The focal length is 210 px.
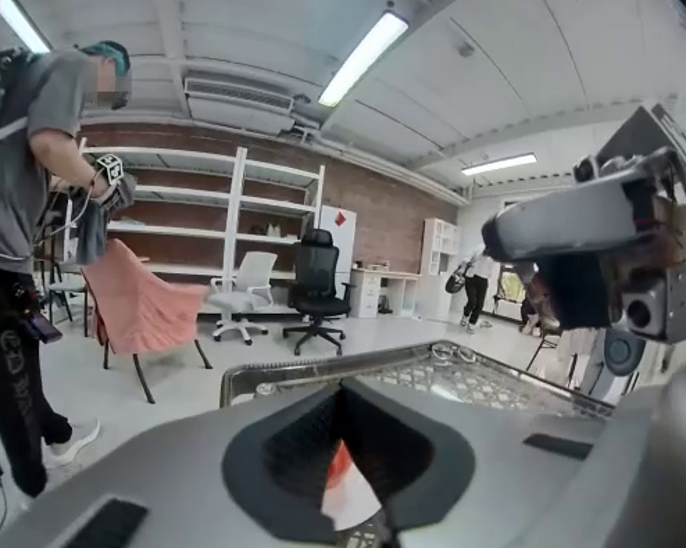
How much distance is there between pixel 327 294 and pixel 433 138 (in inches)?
107.30

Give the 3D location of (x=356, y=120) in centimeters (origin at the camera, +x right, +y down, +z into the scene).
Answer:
(19.7, -208.5, 249.9)

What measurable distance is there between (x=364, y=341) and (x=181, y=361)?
1.611 metres

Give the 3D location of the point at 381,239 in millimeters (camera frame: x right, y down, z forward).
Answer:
(673, -612, 3661)

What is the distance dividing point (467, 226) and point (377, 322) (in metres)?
3.497

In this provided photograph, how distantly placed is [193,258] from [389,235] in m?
3.096

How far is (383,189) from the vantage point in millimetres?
3602

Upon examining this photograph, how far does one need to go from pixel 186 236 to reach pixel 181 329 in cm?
164.2

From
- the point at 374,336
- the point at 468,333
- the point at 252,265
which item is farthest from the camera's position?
the point at 468,333

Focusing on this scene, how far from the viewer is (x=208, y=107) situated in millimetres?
1752

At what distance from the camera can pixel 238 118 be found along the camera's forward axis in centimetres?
202.5

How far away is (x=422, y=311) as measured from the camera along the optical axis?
388.0 centimetres

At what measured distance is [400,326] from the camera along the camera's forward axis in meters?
2.752

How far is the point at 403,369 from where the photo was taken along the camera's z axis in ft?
1.295

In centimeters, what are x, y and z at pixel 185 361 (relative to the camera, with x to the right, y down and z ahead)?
(-107.9, 59.9, 115.8)

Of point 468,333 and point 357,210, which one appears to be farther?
point 357,210

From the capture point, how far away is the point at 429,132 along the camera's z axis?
2554 millimetres

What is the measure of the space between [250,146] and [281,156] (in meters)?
0.435

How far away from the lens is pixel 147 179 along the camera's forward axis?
181.1 centimetres

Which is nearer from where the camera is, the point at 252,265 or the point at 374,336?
the point at 252,265

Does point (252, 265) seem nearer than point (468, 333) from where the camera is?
Yes

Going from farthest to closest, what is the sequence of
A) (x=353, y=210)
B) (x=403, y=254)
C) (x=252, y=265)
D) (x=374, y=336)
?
(x=403, y=254)
(x=353, y=210)
(x=374, y=336)
(x=252, y=265)

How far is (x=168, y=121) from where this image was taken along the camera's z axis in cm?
180.3
